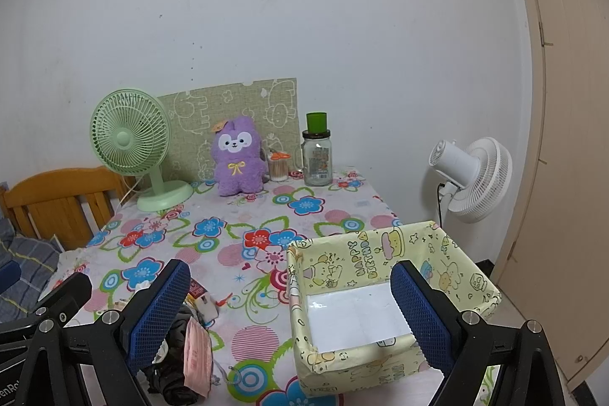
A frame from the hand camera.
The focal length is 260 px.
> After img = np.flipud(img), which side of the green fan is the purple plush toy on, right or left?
Right
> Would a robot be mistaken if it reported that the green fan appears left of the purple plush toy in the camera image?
No
